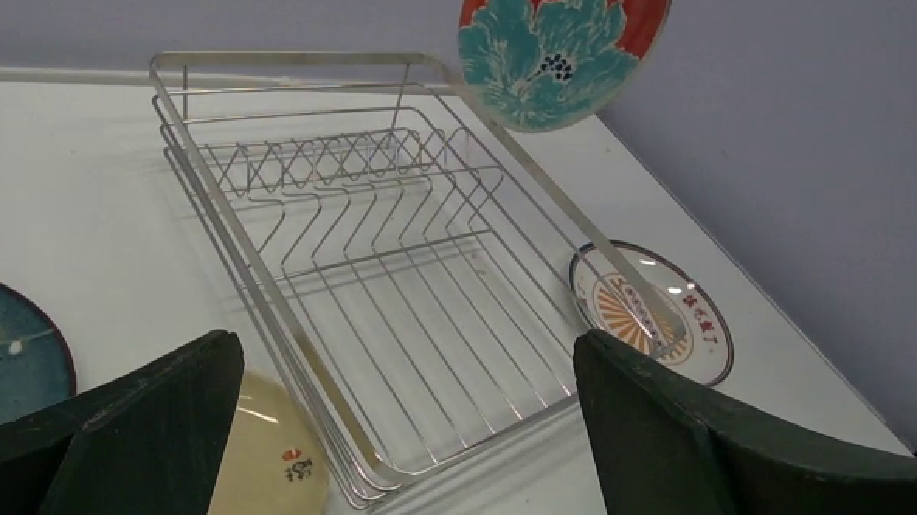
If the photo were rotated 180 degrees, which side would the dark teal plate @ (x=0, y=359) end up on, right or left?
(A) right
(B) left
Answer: A
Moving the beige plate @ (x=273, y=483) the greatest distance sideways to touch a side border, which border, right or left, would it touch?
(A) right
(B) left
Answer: A
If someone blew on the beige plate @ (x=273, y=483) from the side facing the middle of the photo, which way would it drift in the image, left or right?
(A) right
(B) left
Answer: B
